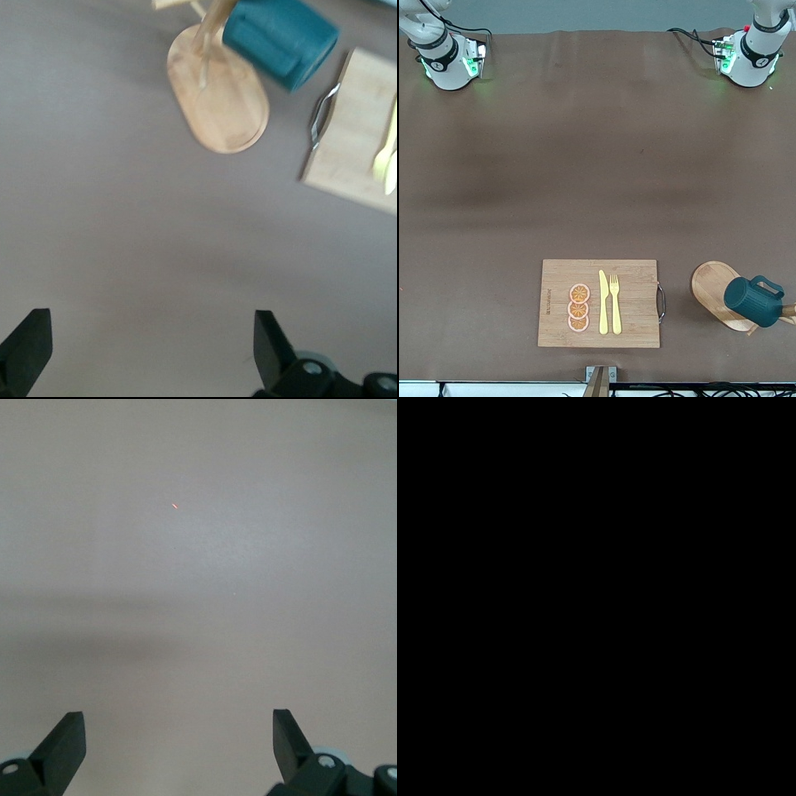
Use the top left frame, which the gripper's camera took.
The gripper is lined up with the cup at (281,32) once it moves 4.4 in right and 8.2 in up.
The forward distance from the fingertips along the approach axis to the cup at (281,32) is 7.2 in.
